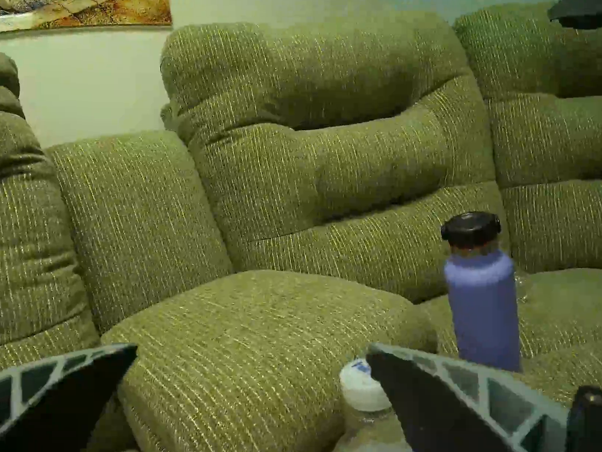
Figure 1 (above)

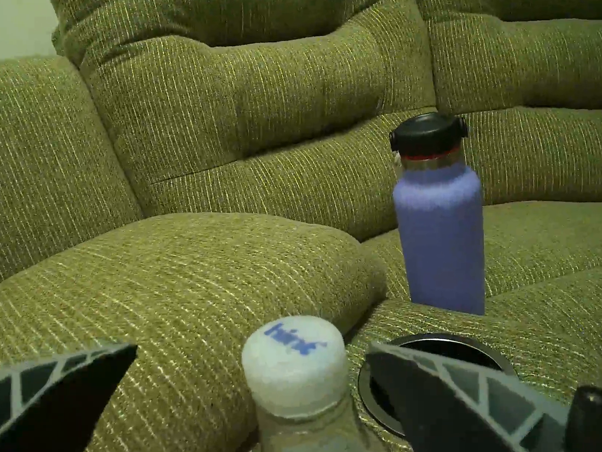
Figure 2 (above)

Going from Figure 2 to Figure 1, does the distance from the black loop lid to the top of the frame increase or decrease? increase
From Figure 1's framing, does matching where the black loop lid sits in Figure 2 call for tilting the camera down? yes
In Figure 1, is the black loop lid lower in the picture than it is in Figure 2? yes
